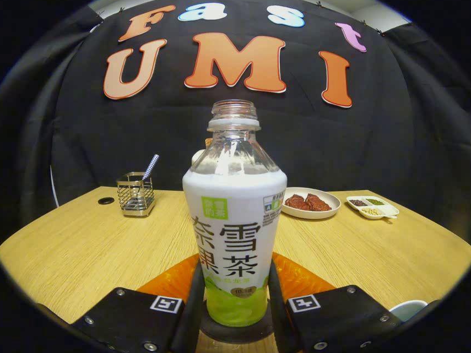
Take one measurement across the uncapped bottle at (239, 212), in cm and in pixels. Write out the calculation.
Real size ~ 4.6 cm
Opposite edges: (192, 222), (281, 204)
Apparent size = sqrt((281 - 192)**2 + (222 - 204)**2) = 91 px
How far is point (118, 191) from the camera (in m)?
0.346
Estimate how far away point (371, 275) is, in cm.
17.4
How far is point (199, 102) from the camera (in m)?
0.524
